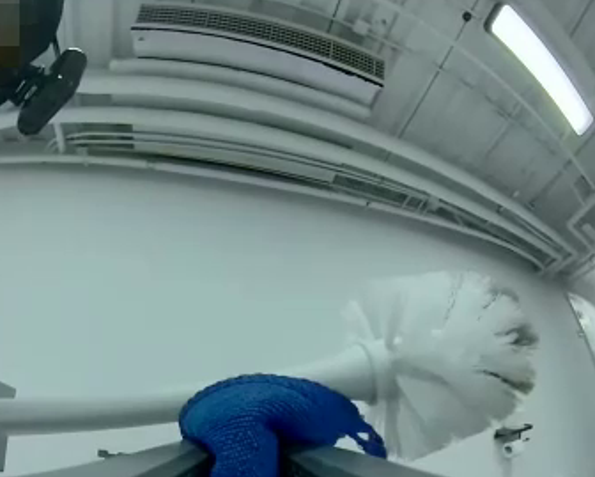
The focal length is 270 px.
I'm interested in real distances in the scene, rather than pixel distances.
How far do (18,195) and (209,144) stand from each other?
1.142 meters

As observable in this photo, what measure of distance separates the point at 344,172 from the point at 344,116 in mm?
369

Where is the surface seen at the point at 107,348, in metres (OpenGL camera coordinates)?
(-0.659, -0.354, -0.726)

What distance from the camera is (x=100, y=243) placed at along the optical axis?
3.356 ft

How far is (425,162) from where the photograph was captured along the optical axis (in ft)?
5.408

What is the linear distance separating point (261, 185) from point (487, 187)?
158.9 cm

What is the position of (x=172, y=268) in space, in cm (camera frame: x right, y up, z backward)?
(-53.1, -11.3, -106.5)

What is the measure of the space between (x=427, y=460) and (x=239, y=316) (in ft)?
3.258

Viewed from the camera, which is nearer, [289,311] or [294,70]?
[289,311]

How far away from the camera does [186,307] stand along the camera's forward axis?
957mm

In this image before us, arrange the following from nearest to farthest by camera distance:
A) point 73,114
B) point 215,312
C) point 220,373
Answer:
point 220,373 → point 215,312 → point 73,114

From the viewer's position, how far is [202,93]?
1.235 meters

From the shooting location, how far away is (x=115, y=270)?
0.960 meters

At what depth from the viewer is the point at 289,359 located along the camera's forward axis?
3.125ft

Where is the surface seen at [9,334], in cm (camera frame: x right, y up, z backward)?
(-104.8, -28.3, -60.0)

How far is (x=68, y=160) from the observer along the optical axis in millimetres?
1252

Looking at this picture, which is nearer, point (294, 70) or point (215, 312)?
point (215, 312)

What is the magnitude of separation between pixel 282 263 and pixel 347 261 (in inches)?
15.61

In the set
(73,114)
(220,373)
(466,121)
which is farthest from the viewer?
(466,121)

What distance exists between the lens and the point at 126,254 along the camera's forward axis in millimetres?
1035

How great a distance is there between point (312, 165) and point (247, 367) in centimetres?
127.1

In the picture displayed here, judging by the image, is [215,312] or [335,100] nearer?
[215,312]

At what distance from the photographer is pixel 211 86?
1.240 m
